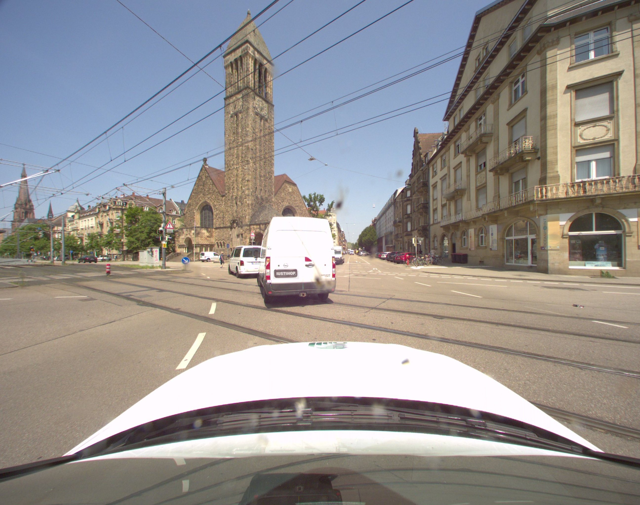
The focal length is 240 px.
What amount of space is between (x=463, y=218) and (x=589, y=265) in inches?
522

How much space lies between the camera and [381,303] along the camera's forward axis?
6851 mm

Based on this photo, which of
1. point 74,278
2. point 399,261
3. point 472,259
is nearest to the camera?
point 74,278

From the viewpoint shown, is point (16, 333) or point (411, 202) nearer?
point (16, 333)

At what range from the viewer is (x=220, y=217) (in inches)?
1934

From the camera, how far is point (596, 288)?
10444mm

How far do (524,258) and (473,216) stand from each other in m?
6.09

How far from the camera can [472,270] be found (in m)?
19.0

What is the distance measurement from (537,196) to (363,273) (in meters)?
12.8

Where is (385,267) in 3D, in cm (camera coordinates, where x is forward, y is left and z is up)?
(2490, -635, -171)

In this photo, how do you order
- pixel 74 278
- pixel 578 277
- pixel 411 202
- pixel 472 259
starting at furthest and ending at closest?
pixel 411 202
pixel 472 259
pixel 74 278
pixel 578 277

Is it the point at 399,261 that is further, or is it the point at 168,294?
the point at 399,261

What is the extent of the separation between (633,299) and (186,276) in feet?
68.1

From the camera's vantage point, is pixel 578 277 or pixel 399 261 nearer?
pixel 578 277

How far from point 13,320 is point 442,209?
3709 centimetres

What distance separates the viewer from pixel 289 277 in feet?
21.7

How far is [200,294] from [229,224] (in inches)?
1653

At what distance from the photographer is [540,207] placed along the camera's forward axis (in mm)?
15301

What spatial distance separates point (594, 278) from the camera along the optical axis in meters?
13.7

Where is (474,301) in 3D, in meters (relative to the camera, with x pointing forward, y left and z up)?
(7.10, -4.45, -1.48)

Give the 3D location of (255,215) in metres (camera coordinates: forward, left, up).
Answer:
(45.92, 13.27, 6.79)

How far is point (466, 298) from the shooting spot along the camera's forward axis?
7.66 meters

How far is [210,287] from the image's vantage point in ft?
34.9
